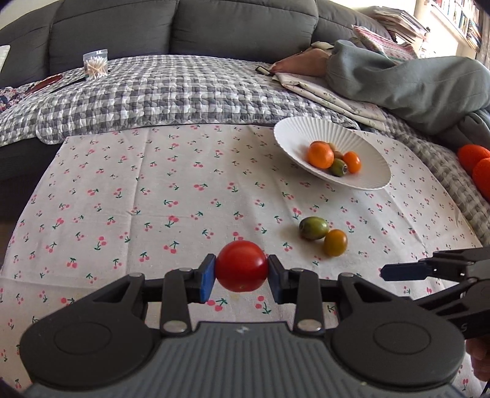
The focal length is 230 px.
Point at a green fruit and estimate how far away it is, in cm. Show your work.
Location: (314, 228)
Opposite edges: (312, 216), (315, 239)
Span in pixels = √((315 − 312)² + (239 − 216)²) = 23 px
Real span ≈ 2.7 cm
Depth = focal length × real span / span in pixels = 230 × 2.7 / 23 = 27.0 cm
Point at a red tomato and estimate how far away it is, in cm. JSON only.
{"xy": [240, 267], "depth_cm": 13.9}
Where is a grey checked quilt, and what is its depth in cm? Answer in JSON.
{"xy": [150, 90], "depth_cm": 39.4}
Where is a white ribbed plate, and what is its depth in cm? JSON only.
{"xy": [295, 133], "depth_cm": 39.5}
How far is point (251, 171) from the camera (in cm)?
33.8
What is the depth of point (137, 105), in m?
0.380
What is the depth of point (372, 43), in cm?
58.5
